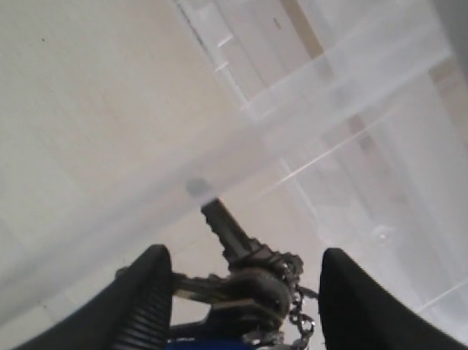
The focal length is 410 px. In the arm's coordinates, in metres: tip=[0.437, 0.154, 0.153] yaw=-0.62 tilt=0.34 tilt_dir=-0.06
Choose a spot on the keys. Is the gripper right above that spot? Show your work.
Keys: pixel (252, 288)
Going straight down, the gripper lands at: (242, 267)
Gap right in the image ≈ 0.002 m
Gap up in the image ≈ -0.007 m
Image right, in the arm's axes = (cos(yaw), sin(yaw)) = (cos(-0.62), sin(-0.62)) = (0.814, -0.581)
Image up, in the arm's axes = (-sin(yaw), cos(yaw)) = (0.581, 0.814)
Move = gap right * image right + gap up * image up = 0.002 * (0.814, -0.581) + (-0.007) * (0.581, 0.814) = (-0.002, -0.007) m
Goal = tip + move = (0.437, 0.154) + (-0.002, -0.007) = (0.435, 0.147) m
Length of the move = sqrt((-0.002)^2 + (-0.007)^2) = 0.007 m
Lined up (within 0.02 m)? 0.007 < 0.02, so yes
